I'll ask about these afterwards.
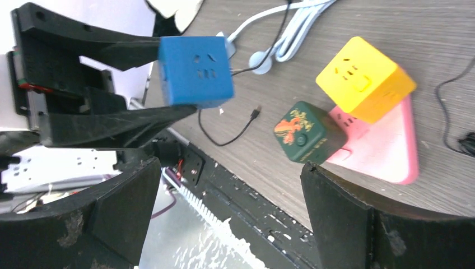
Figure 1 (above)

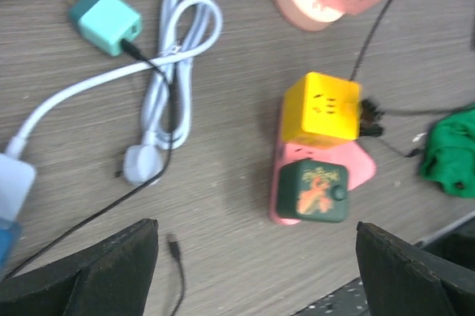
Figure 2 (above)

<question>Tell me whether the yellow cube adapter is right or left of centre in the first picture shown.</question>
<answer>right</answer>
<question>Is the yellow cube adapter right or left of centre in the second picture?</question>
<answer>right</answer>
